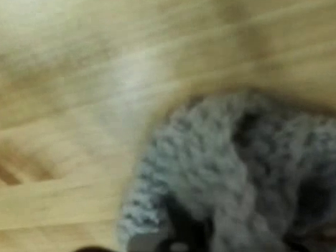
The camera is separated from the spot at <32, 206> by 19 cm.
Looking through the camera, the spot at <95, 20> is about 13 cm away.
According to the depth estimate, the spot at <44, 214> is 20 cm from the camera.
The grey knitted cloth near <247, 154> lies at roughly 13 cm from the camera.
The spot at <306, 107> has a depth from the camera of 14 cm.
